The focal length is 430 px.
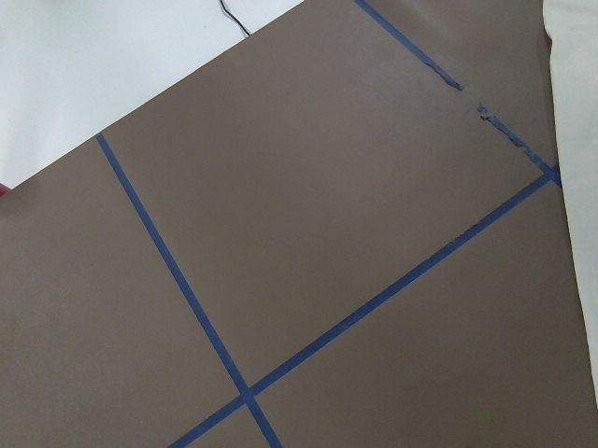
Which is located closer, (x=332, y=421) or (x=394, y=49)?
(x=332, y=421)

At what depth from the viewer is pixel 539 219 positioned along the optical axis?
456 millimetres

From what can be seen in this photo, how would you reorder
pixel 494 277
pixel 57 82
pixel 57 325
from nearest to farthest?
pixel 494 277
pixel 57 325
pixel 57 82

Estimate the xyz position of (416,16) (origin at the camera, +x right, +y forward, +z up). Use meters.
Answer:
(0.155, 0.576, 0.280)

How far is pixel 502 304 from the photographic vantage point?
43.2 cm

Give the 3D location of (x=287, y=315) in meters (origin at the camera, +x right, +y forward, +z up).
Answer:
(-0.013, 0.462, -0.095)

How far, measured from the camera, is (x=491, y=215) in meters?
0.47

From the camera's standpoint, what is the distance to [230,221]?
1.682 feet

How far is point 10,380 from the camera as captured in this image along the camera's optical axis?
48.5 centimetres

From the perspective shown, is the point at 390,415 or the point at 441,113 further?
the point at 441,113

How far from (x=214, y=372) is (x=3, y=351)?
0.845 feet

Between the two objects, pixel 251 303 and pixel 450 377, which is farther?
pixel 251 303

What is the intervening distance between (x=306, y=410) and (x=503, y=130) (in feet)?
1.24

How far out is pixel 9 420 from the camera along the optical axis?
0.47 m

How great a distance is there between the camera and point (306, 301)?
1.525ft

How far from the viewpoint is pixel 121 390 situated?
461 mm

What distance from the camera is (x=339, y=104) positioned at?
547 millimetres

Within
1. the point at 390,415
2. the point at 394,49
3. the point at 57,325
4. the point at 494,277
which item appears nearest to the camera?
the point at 390,415

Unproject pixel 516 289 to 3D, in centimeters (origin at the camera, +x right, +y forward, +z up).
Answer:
(21.7, 43.5, -6.4)

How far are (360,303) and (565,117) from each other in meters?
0.32

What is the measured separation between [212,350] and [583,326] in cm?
36.9

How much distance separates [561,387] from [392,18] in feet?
1.57

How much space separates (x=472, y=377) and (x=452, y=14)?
1.481ft
